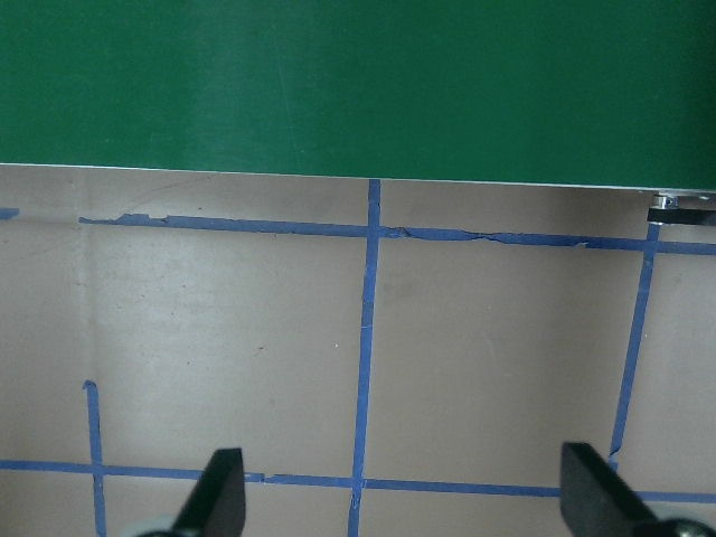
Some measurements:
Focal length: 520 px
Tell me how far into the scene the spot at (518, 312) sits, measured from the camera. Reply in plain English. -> Close to 17.9 inches.
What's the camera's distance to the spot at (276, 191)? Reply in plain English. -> Estimated at 17.1 inches.
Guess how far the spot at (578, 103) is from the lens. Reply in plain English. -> About 13.8 inches from the camera.
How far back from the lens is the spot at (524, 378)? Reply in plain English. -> That's 18.5 inches.
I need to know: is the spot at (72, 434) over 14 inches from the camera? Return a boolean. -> True
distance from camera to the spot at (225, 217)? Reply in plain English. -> It's about 17.3 inches away.
